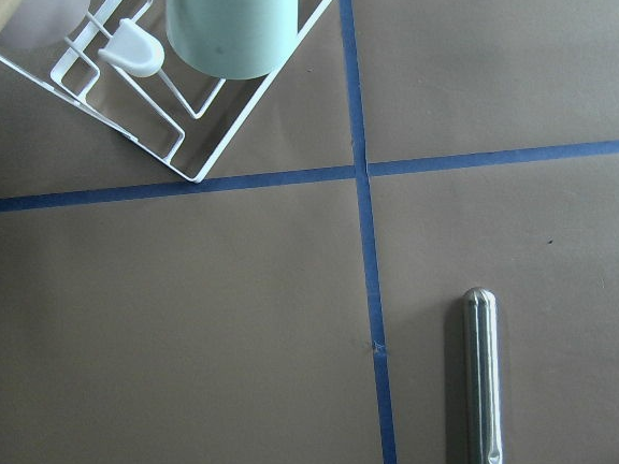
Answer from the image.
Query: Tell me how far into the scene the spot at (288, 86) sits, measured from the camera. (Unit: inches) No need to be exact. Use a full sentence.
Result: The camera is separated from the spot at (288, 86) by 15 in.
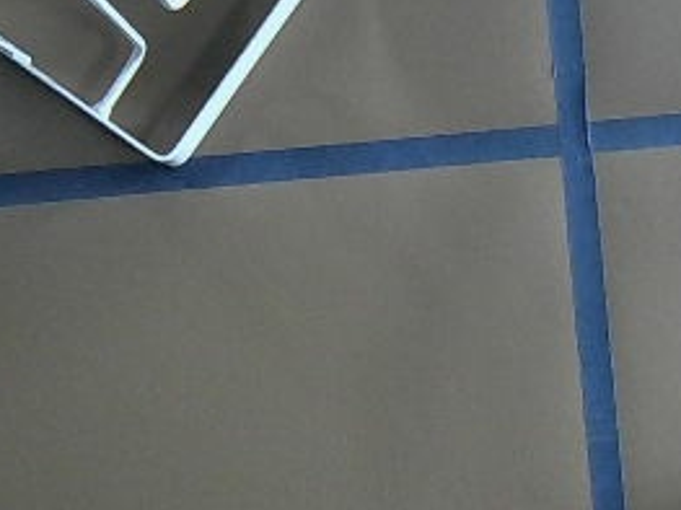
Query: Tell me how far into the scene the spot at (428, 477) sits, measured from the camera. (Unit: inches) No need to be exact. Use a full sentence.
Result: The camera is separated from the spot at (428, 477) by 14 in.
